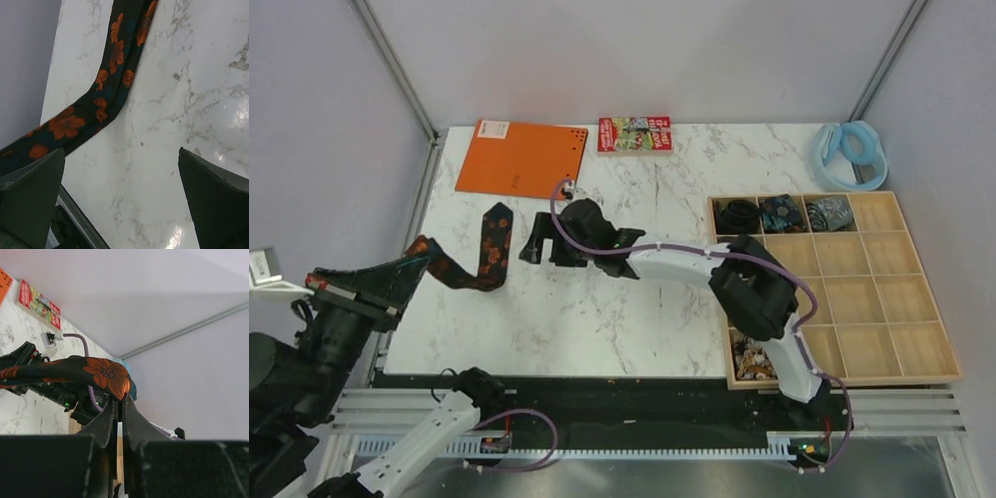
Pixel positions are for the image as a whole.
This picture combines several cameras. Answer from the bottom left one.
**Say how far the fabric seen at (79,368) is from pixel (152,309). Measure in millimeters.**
892

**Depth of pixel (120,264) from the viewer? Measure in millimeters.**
760

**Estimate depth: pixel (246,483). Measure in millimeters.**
29

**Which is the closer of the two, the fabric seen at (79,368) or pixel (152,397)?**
fabric seen at (79,368)

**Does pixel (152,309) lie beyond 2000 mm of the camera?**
no

